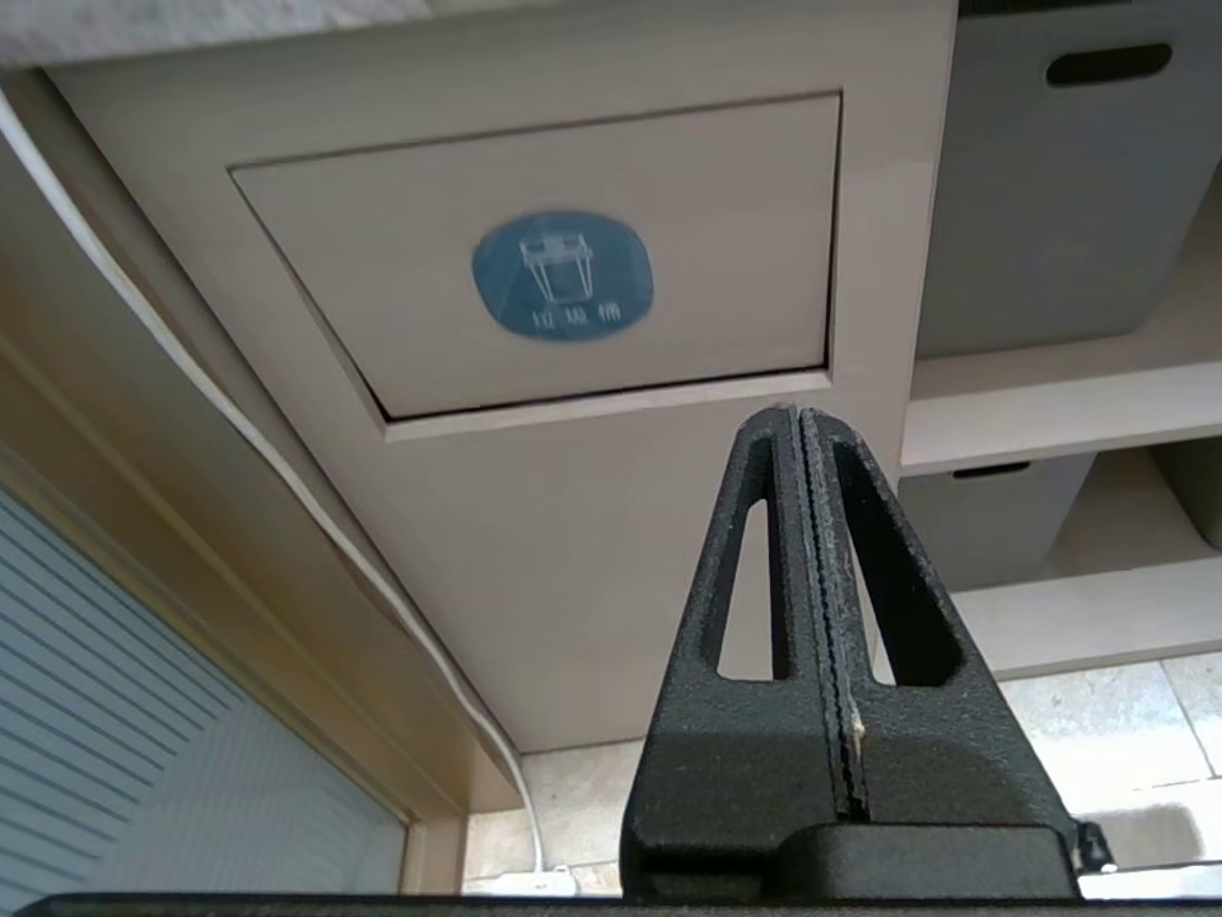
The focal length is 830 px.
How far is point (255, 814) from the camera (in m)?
0.567
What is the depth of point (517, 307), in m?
0.474
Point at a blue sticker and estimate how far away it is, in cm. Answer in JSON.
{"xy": [563, 263], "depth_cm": 45.5}
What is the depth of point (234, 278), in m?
0.419
